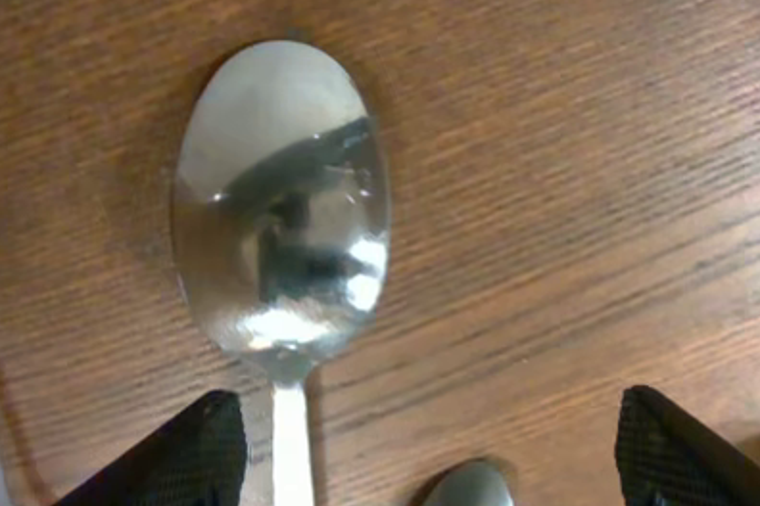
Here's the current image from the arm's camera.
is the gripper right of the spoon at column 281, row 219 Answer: Yes.
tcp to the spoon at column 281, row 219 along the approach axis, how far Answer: 0.036 m.
